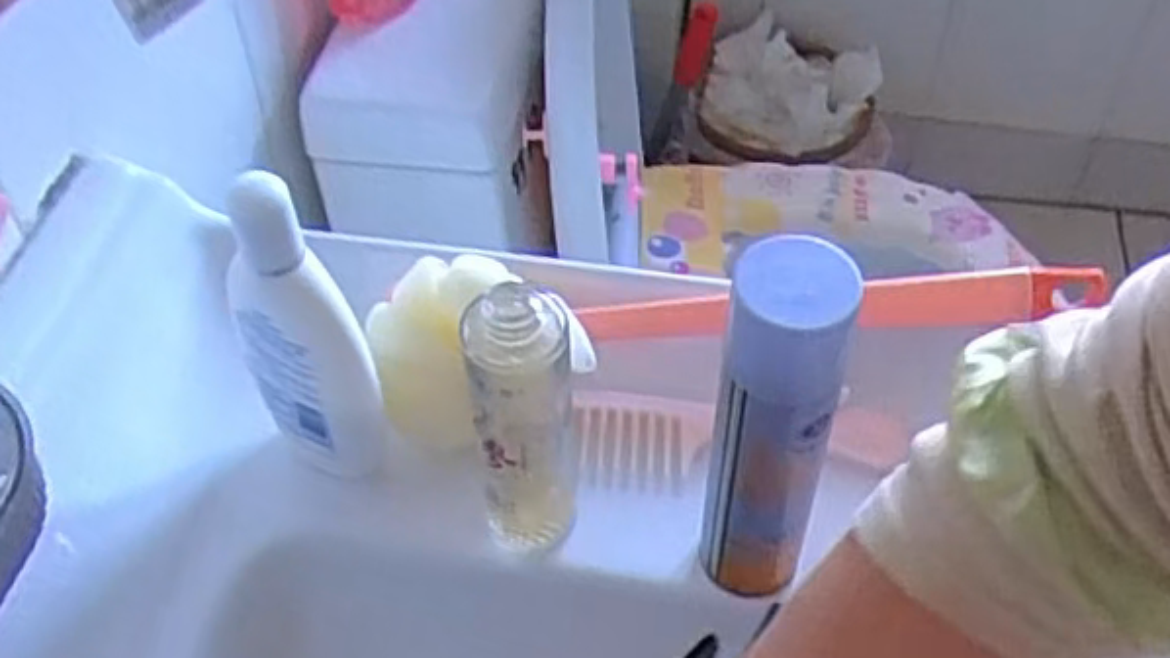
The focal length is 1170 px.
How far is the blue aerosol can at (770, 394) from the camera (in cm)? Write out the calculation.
Edge pixels: (807, 234), (729, 593)
True span ≈ 14.3 cm
Apparent span = √((807 − 729)² + (593 − 234)²) = 367 px
Depth = focal length × true span / apparent span = 1170 × 14.3 / 367 = 45.6 cm
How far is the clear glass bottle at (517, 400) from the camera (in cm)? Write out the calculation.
Edge pixels: (512, 281), (526, 551)
True span ≈ 11.4 cm
Apparent span = √((526 − 512)² + (551 − 281)²) = 270 px
Depth = focal length × true span / apparent span = 1170 × 11.4 / 270 = 49.4 cm
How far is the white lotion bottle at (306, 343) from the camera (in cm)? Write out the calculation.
Edge pixels: (231, 185), (367, 475)
True span ≈ 13.6 cm
Apparent span = √((367 − 231)² + (475 − 185)²) = 320 px
Depth = focal length × true span / apparent span = 1170 × 13.6 / 320 = 49.7 cm
